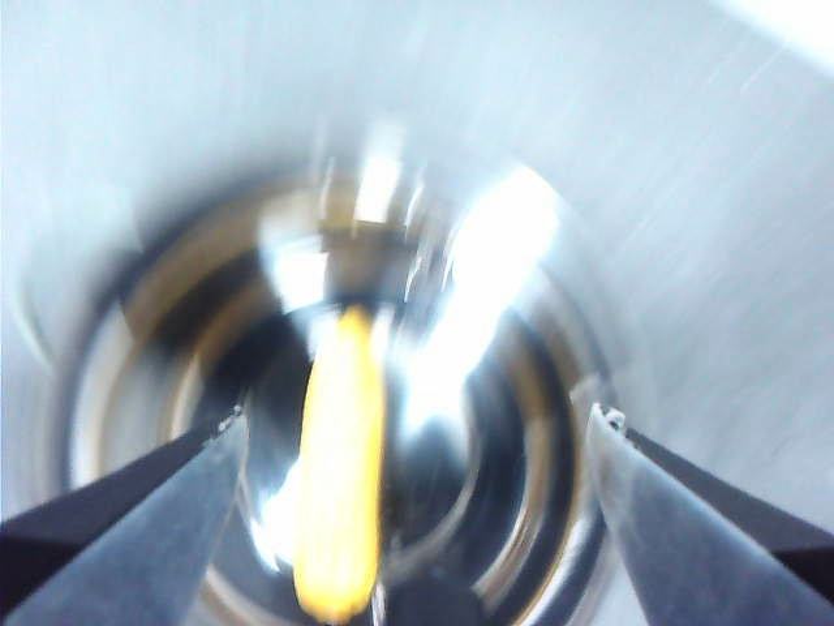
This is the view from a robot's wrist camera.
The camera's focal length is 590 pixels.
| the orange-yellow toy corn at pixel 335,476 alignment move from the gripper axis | Left 0.04 metres and down 0.10 metres. |
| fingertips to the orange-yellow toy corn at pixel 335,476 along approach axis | 0.11 metres. |
